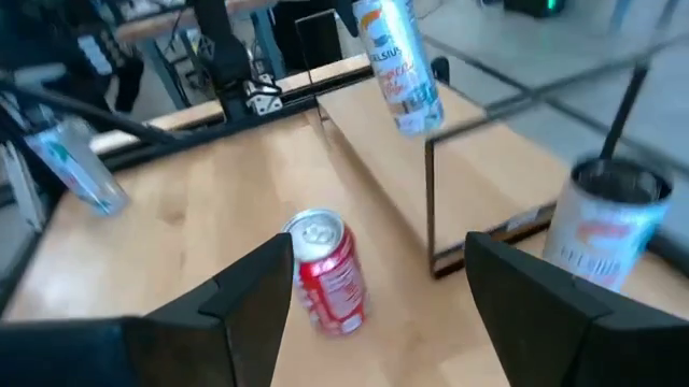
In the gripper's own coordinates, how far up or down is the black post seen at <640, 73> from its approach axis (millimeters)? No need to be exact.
Up: 47 mm

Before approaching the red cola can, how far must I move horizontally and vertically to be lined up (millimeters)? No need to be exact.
Left: 23 mm, down: 104 mm

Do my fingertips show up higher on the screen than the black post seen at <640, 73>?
No

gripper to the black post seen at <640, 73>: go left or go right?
Right

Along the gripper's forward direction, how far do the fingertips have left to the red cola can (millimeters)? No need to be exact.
Around 139 mm

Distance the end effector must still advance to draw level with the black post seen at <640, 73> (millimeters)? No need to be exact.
Around 208 mm

